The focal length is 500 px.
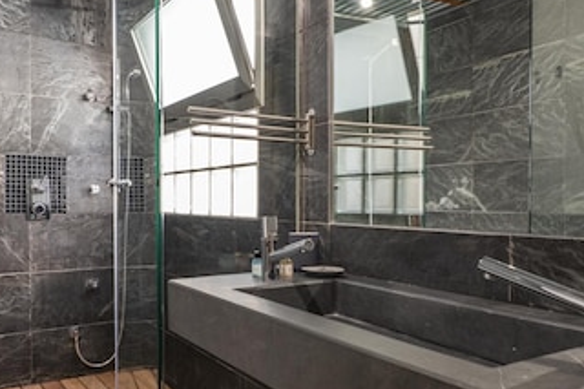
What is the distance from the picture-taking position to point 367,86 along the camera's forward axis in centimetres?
182

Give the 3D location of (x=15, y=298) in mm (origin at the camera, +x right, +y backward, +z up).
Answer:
(-1757, -3042, -661)

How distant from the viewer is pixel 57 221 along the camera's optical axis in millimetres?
3208

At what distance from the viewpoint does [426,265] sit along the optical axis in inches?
58.4

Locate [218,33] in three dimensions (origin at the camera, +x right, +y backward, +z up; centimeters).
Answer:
(-30, -204, 64)

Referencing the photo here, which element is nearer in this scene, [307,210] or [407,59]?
[407,59]

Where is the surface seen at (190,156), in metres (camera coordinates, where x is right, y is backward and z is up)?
(-0.40, -1.97, 0.15)

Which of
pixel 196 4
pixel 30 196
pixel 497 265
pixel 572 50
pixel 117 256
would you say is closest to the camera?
pixel 497 265

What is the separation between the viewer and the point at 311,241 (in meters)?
1.74

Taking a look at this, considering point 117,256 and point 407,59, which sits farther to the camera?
point 117,256

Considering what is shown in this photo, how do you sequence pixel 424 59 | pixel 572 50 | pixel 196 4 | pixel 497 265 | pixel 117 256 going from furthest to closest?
pixel 117 256
pixel 196 4
pixel 424 59
pixel 572 50
pixel 497 265

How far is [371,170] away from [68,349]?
248 cm

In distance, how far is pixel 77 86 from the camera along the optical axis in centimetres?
328

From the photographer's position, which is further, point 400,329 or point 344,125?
point 344,125

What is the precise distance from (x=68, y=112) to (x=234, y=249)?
1983 mm

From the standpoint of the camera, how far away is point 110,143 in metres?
3.13

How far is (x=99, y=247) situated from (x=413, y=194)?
7.59 ft

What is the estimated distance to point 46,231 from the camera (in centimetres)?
317

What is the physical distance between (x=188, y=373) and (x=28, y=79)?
2.31 meters

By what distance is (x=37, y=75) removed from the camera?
315 cm

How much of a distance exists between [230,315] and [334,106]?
3.24ft

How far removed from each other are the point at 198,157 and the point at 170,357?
2.57 feet

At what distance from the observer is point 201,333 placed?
1.33m
